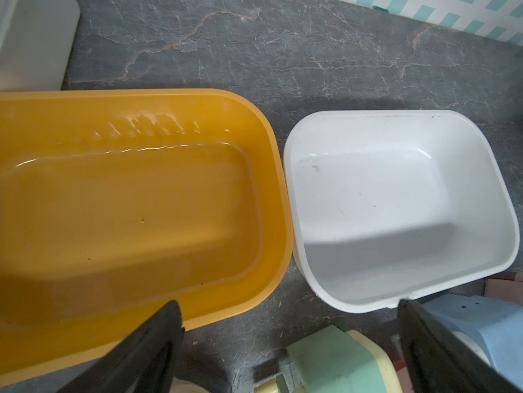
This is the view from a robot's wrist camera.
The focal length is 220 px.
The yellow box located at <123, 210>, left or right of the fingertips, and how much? 5.9 in left.
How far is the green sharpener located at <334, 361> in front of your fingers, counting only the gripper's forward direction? 1.0 in.
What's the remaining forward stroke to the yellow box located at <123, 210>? 4.3 in.
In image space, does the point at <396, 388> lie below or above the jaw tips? Below.
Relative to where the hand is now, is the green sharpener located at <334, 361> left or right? Right.
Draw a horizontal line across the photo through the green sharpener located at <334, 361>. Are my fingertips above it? Yes.
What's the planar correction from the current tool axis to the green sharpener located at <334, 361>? 1.3 in right, 3.2 in down.
